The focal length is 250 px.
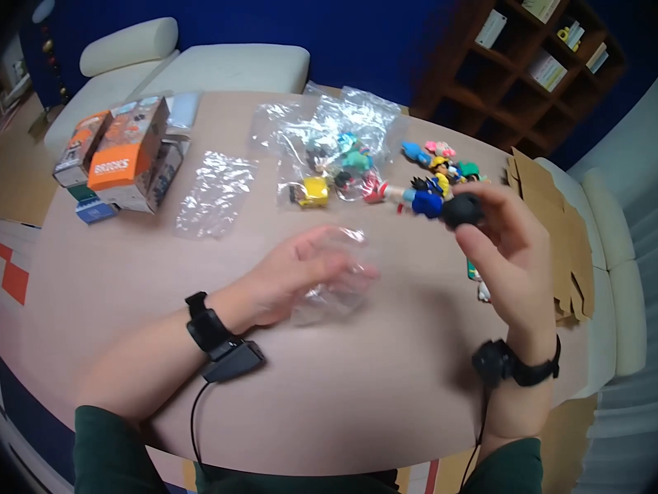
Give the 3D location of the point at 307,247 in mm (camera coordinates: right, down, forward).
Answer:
(-22, 1, 255)

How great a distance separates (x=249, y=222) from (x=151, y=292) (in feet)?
0.54

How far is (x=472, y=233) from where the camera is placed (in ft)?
0.52

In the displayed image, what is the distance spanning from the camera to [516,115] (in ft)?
3.87

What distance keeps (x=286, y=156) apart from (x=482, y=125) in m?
1.66

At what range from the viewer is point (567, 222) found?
0.38 metres

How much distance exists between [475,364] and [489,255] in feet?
0.41

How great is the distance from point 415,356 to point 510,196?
8.45 inches

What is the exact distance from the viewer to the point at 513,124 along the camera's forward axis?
4.129 ft

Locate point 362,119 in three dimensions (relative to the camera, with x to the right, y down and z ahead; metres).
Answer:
(0.050, -0.193, 0.346)

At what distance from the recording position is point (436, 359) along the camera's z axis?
275 millimetres

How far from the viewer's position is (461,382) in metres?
0.27

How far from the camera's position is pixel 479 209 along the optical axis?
159mm

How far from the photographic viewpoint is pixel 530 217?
142mm

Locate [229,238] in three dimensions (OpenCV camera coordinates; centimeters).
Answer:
(-13.2, -1.1, 31.7)

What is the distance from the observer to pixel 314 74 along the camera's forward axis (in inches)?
70.00
